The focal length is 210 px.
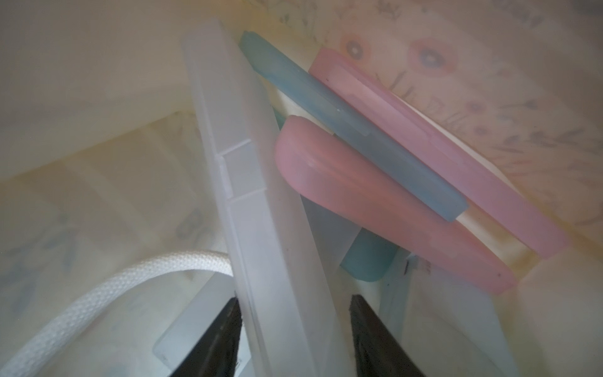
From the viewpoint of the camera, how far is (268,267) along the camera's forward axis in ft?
0.284

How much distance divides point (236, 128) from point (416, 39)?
12.8cm

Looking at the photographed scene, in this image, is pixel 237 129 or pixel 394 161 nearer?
pixel 237 129

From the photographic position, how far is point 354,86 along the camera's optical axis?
0.484ft

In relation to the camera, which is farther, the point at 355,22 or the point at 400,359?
the point at 355,22

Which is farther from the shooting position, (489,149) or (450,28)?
(489,149)

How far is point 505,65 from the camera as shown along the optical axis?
0.398 feet

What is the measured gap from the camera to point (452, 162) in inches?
5.61

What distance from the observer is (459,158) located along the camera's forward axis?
0.142m

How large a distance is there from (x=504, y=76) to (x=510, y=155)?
0.206ft

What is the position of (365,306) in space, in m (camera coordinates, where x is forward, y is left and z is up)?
(0.084, -0.027, -0.044)

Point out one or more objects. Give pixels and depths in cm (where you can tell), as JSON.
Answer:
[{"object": "frosted pencil case", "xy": [261, 196], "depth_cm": 9.4}, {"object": "pink case", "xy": [375, 196]}]

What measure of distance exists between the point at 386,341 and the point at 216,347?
0.179 ft

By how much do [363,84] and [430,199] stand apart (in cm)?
8.6

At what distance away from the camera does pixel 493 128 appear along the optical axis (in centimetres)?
15.0

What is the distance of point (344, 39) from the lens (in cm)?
16.1

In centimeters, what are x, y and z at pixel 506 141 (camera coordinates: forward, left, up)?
(15.2, -15.1, 3.1)

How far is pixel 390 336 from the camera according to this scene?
0.229 ft
